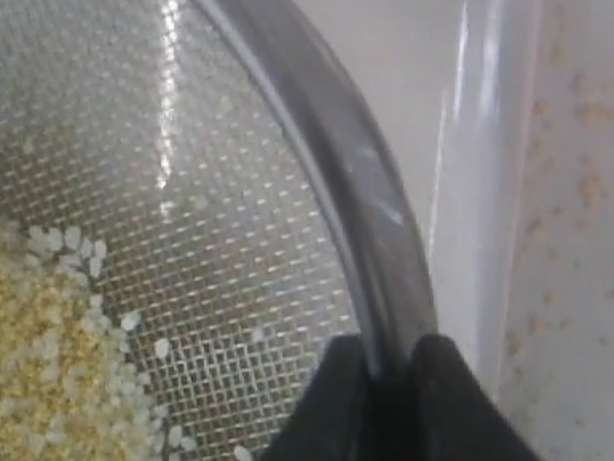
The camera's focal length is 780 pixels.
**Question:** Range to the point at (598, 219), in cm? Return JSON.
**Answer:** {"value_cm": 15.8}

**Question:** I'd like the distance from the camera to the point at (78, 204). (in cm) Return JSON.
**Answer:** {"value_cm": 16.6}

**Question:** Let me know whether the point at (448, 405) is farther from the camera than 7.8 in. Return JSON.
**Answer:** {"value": false}

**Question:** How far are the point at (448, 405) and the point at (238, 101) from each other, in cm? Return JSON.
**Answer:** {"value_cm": 7.3}

